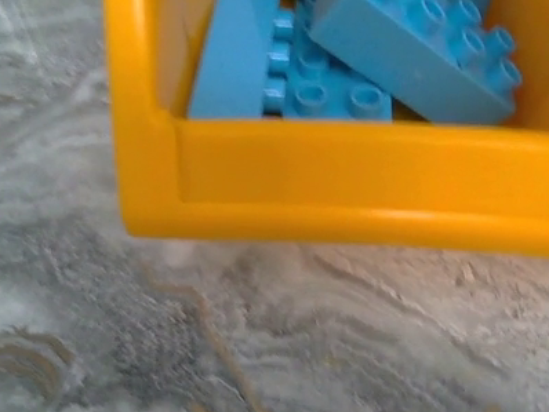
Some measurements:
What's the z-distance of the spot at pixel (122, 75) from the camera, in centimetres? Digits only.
12.0

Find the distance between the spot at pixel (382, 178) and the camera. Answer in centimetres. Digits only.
12.5

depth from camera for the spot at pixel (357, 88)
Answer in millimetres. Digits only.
162

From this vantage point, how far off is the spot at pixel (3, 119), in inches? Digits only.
7.6

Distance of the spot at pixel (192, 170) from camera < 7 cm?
no

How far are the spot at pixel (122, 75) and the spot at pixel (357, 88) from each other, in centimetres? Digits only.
7.1

